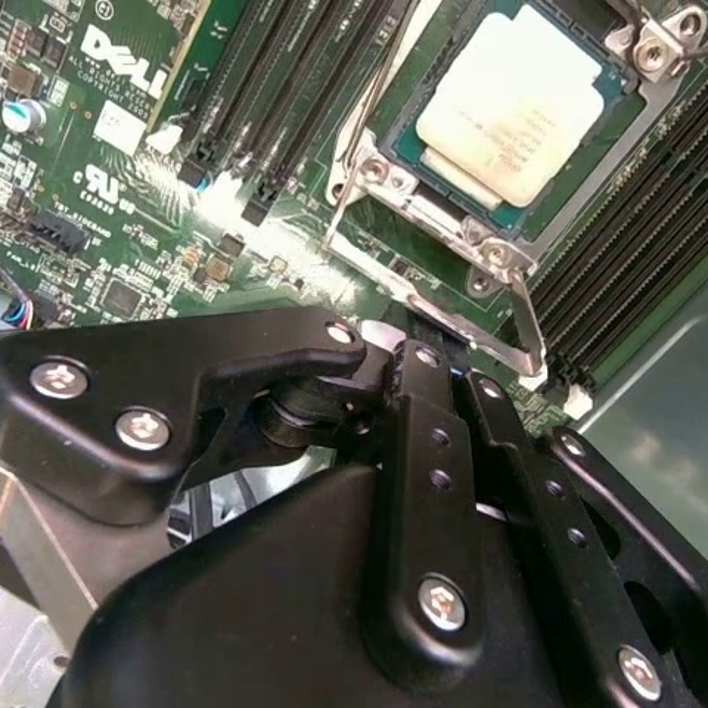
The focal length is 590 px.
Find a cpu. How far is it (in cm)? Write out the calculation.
Position in the image: (522, 101)
Edges: (455, 59), (574, 148)
Apparent size = √((574 − 455)² + (148 − 59)²) = 149 px
True size ≈ 4.3 cm
Depth = focal length × true size ÷ apparent size = 590 × 4.3 ÷ 149 = 17.0 cm
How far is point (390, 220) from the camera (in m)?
0.191
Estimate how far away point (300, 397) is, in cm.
10.9
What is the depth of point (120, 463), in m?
0.064
